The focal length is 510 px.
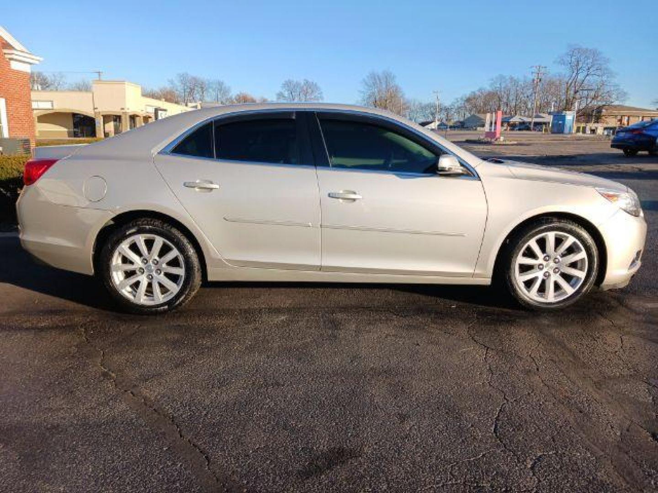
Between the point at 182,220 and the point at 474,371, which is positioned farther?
the point at 182,220

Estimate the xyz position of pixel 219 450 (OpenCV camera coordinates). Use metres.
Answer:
(-0.52, 0.97, 2.41)

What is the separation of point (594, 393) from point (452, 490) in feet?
4.26

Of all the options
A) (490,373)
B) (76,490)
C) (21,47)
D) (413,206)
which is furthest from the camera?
(21,47)

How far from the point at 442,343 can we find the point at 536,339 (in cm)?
70

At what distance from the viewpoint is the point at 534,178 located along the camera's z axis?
4.08 metres

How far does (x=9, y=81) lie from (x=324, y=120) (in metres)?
16.7

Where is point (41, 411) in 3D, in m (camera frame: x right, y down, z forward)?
(-1.55, 0.89, 2.75)

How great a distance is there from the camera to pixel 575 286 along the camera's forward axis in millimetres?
4094

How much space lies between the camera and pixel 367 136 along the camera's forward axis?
414cm

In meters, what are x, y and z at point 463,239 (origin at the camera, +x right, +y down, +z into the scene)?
(1.05, -0.06, 3.98)

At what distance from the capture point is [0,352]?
3436 millimetres

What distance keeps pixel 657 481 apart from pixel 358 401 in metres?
1.42

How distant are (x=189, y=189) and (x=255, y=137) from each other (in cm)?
68

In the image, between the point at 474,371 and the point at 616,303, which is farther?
the point at 616,303

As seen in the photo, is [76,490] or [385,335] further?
[385,335]

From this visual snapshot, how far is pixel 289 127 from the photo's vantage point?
4.12m

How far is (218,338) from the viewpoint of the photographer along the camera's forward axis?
3672mm

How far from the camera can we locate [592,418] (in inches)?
106

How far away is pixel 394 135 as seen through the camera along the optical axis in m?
4.13

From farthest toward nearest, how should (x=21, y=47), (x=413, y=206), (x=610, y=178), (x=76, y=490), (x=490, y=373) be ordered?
(x=21, y=47), (x=610, y=178), (x=413, y=206), (x=490, y=373), (x=76, y=490)

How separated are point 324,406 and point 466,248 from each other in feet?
6.09

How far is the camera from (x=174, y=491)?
84.3 inches
